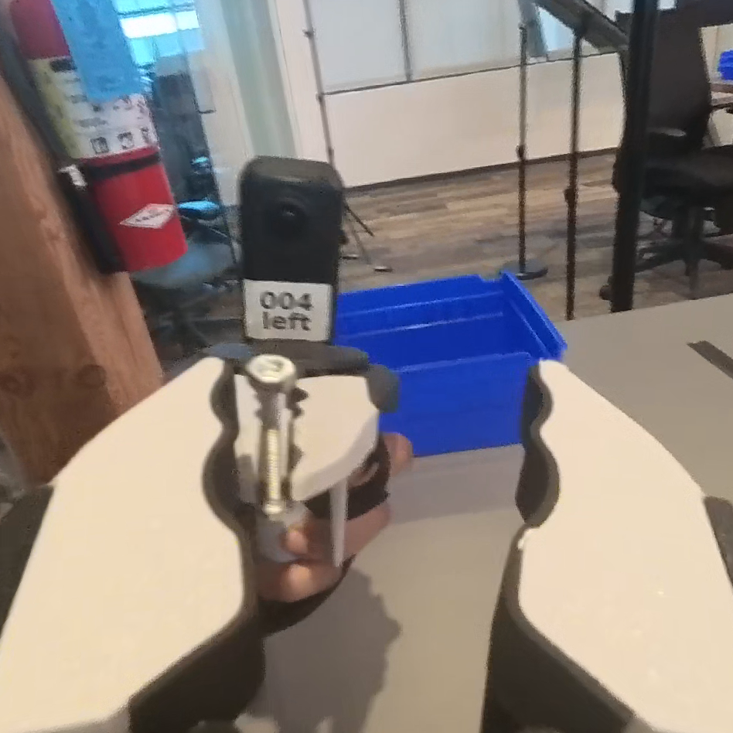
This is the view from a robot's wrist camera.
What is the range offset of pixel x=5, y=69 behind pixel x=392, y=534?
A: 12 inches
B: 6 inches
B
Q: distance between the bolt at x=273, y=438 and pixel x=615, y=397?
A: 83 inches
B: 43 inches
C: 22 inches
C
Tell which is farther away: pixel x=690, y=397 or the bolt at x=273, y=438.
A: pixel x=690, y=397
B: the bolt at x=273, y=438
A
